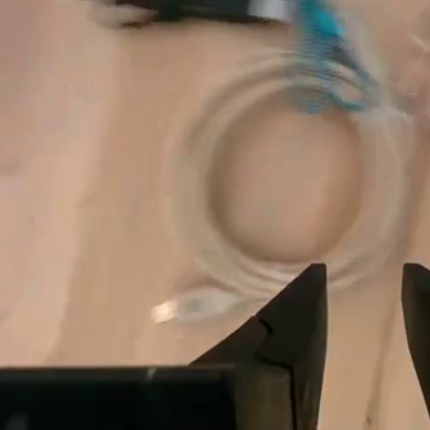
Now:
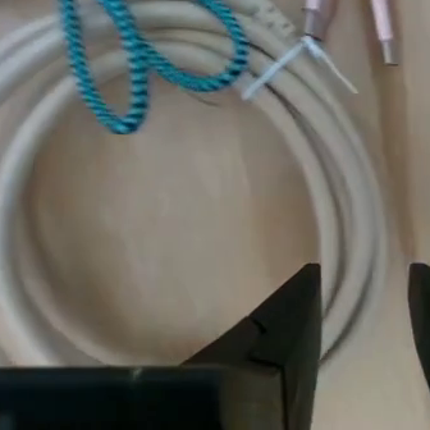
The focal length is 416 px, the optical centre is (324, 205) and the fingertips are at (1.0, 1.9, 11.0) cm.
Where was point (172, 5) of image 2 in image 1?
[342, 67]
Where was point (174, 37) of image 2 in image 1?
[337, 83]
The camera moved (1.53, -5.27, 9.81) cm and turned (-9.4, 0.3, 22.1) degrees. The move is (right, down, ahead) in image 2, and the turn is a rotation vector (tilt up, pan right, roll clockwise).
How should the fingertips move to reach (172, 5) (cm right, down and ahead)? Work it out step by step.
Same point in image 1: (342, 67)
Lens distortion: small
With the camera's turn undone = (342, 67) rotated by (9.4, -0.3, -22.1) degrees = (270, -8)
Parallax in x = 270 - 172 = 98 px
Pixels from centre = 270 - 324 = -54 px
Depth = (focal length × move right - pixels from centre × move ahead) / parallax = (416 × 1.53 - (-54) × 9.81) / 98 = (636.48 - (-529.74)) / 98 = 1166.22 / 98 = 11.9 cm
Right of the camera = (x - centre x) × depth / focal length = (172 - 324) × 11.9 / 416 = -4.3 cm
Down from the camera = (y - centre y) × depth / focal length = (5 - 205) × 11.9 / 416 = -5.7 cm
From the fingertips = (right, down, depth) - fingertips = (-4.3, -5.7, 11.9) - (1.0, 1.9, 11.0) = (-5.3, -7.6, 0.9) cm
Between the fingers? no
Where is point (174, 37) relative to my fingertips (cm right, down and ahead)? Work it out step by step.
Same point in image 1: (337, 83)
Lens distortion: small
With the camera's turn undone = (337, 83) rotated by (9.4, -0.3, -22.1) degrees = (272, 11)
Parallax in x = 272 - 174 = 98 px
Pixels from centre = 272 - 324 = -52 px
Depth = (focal length × move right - pixels from centre × move ahead) / parallax = (416 × 1.53 - (-52) × 9.81) / 98 = (636.48 - (-510.12)) / 98 = 1146.6 / 98 = 11.7 cm
Right of the camera = (x - centre x) × depth / focal length = (174 - 324) × 11.7 / 416 = -4.2 cm
Down from the camera = (y - centre y) × depth / focal length = (37 - 205) × 11.7 / 416 = -4.7 cm
From the fingertips = (right, down, depth) - fingertips = (-4.2, -4.7, 11.7) - (1.0, 1.9, 11.0) = (-5.2, -6.6, 0.7) cm
Between the fingers? no
